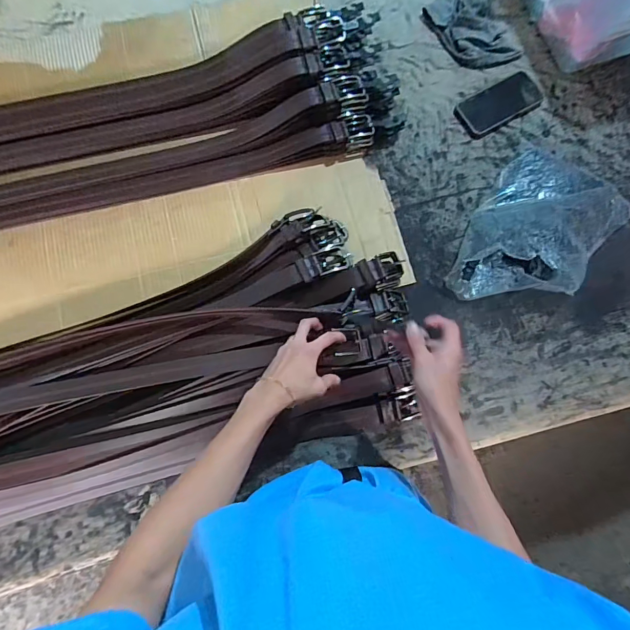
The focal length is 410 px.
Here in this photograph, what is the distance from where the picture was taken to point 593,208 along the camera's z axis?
678 millimetres

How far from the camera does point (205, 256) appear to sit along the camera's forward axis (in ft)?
2.372

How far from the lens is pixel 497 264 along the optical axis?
0.736 m

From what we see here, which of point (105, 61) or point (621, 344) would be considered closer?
point (621, 344)

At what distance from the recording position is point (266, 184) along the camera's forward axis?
75.3 centimetres

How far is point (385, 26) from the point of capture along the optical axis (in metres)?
0.820

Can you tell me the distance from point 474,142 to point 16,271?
0.866m

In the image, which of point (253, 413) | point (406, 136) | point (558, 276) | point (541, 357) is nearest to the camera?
point (253, 413)

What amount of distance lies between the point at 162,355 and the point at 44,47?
2.181ft

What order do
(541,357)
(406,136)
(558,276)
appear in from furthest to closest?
(406,136), (541,357), (558,276)

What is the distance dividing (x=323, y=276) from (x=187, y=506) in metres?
0.389

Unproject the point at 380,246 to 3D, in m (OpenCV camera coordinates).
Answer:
(0.116, -0.123, 0.725)

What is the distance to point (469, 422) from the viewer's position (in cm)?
67.9

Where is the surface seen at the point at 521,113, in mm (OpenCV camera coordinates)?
(399, -388, 786)

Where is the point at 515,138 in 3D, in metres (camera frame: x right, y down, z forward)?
(0.383, -0.339, 0.780)

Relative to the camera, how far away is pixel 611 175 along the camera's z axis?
0.767 m

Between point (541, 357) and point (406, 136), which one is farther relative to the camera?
point (406, 136)

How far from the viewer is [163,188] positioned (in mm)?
752

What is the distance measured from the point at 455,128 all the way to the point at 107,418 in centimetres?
82.7

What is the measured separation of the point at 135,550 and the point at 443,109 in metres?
0.849

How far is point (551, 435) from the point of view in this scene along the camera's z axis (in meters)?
1.449

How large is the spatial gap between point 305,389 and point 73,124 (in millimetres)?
678

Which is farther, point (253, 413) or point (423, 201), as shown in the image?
point (423, 201)
